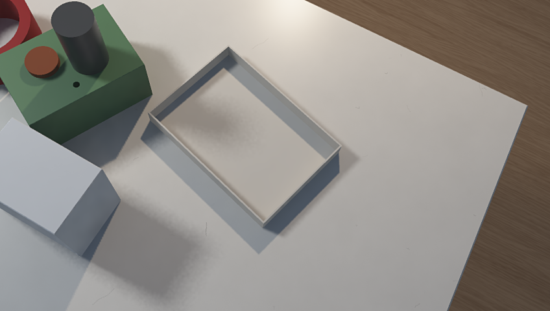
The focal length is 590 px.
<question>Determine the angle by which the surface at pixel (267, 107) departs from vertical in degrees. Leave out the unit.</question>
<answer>90</answer>
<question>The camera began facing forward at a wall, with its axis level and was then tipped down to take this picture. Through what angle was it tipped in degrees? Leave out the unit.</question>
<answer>69</answer>
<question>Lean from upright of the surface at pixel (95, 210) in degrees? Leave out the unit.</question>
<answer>0</answer>
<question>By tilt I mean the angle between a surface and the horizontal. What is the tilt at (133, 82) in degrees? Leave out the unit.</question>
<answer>90</answer>
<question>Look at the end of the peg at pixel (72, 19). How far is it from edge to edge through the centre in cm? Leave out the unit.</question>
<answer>4</answer>
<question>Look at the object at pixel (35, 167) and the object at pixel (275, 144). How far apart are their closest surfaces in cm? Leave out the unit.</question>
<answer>8</answer>
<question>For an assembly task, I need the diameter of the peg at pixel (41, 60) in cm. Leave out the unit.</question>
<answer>3</answer>
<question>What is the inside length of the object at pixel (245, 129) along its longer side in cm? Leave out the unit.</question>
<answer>17</answer>
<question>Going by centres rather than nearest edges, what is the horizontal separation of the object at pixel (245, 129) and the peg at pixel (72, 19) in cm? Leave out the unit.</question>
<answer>17</answer>
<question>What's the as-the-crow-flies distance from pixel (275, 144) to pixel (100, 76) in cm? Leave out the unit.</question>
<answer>19</answer>
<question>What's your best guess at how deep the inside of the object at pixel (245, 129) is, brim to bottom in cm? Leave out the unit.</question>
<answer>2</answer>
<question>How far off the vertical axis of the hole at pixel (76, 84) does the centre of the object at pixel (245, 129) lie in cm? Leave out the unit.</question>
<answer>17</answer>
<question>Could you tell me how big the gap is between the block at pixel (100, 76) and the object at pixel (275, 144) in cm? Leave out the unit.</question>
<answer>2</answer>
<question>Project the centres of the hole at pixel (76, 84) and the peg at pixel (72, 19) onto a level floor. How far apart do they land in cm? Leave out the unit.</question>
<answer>3</answer>
